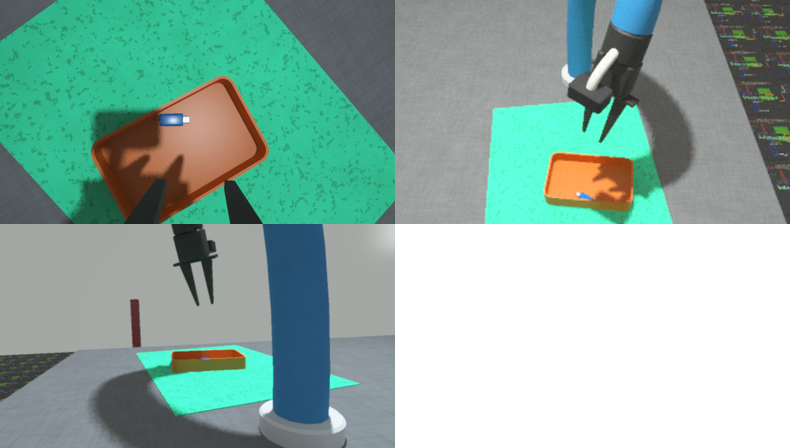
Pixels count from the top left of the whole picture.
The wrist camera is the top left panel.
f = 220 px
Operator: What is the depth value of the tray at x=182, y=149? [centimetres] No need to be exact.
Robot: 25 centimetres.
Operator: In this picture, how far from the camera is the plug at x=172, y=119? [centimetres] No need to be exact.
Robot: Close to 25 centimetres.
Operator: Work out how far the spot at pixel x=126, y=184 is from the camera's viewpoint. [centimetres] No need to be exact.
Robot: Roughly 24 centimetres.
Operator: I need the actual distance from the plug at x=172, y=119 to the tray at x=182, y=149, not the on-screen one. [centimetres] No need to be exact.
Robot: That's roughly 4 centimetres.
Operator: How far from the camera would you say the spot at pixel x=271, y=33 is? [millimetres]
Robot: Close to 275 millimetres.
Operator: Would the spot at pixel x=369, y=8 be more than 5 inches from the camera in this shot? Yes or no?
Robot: yes
